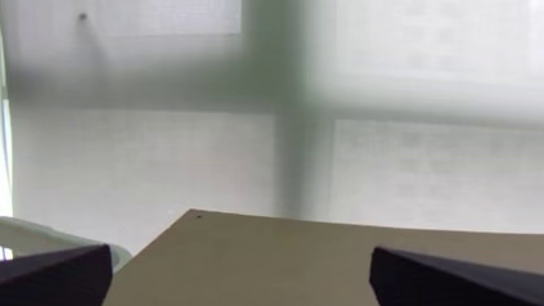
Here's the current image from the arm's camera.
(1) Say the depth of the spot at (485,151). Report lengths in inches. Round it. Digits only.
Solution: 23
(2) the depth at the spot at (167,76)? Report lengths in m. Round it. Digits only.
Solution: 0.63
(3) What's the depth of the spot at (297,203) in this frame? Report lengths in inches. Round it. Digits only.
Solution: 26
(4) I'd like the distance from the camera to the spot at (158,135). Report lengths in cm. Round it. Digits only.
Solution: 65
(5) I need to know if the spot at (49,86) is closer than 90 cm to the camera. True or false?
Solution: true
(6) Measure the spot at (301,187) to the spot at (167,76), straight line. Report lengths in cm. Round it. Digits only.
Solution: 25
